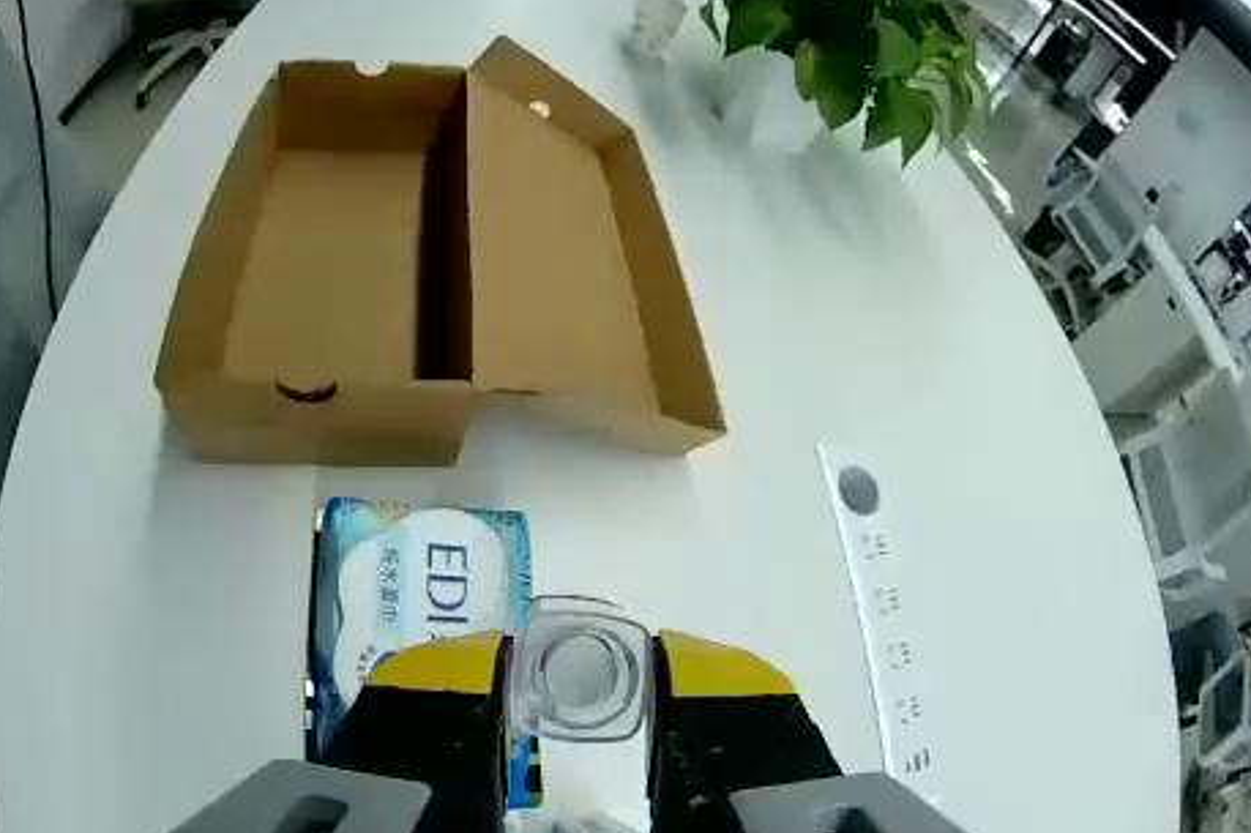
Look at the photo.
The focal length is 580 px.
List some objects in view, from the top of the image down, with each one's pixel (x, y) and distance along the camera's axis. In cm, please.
- open cardboard box: [372, 260]; 38.1 cm
- white power strip: [872, 542]; 37.2 cm

